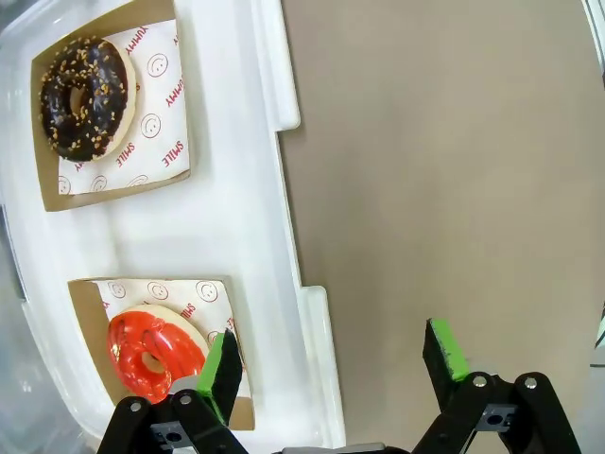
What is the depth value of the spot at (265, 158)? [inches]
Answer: approx. 8.4 in
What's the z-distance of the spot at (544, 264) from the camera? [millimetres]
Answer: approx. 213 mm
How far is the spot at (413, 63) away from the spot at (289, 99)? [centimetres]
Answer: approx. 8.7 cm
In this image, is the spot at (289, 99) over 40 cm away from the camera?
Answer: nope
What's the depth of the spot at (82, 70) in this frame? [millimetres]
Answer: approx. 181 mm
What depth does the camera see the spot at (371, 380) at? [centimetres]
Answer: approx. 24.9 cm
